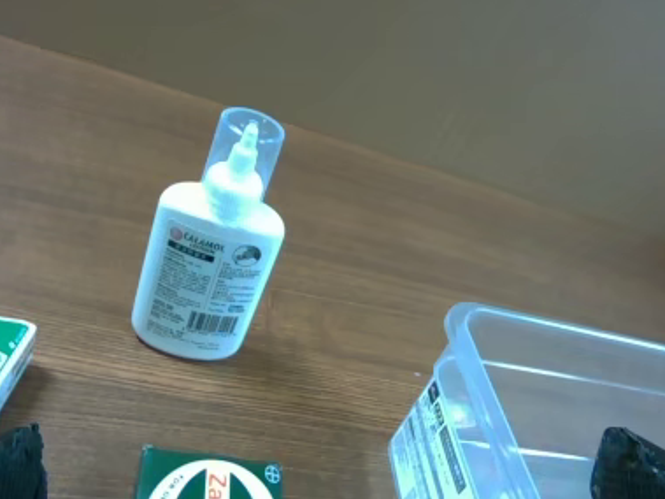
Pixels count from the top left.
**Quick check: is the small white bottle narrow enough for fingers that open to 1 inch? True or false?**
False.

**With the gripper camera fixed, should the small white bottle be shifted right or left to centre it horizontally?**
right

